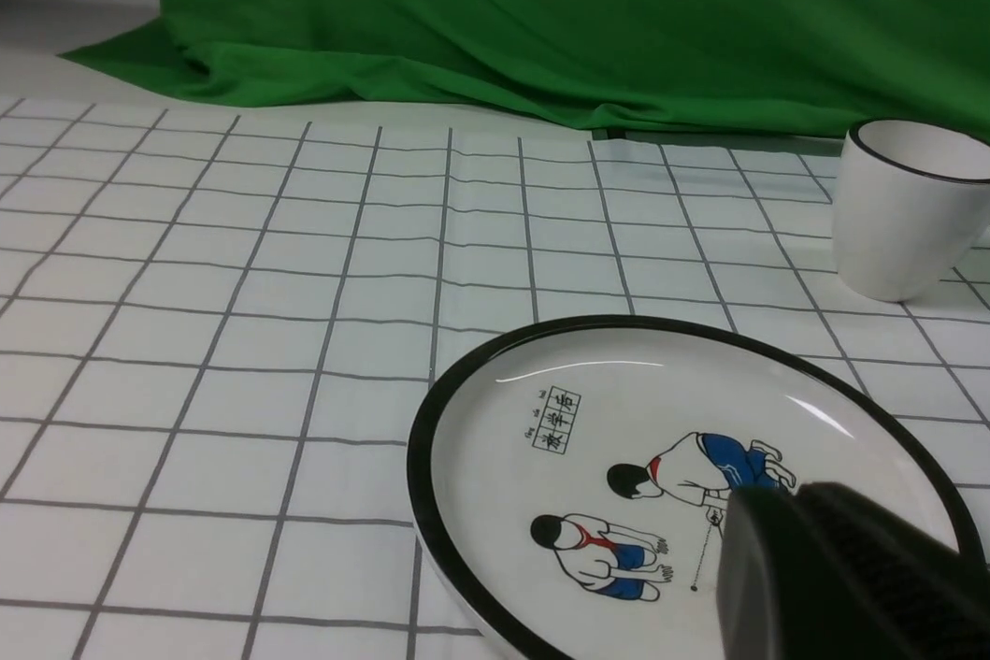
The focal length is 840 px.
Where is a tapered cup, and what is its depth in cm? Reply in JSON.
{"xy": [904, 222], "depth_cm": 39.7}
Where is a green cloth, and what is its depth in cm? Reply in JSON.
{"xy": [427, 52], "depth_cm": 60.7}
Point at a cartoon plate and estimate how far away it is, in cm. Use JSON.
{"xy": [502, 510], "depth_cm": 28.6}
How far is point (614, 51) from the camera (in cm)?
59.8
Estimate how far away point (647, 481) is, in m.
0.30
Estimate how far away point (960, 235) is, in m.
0.40
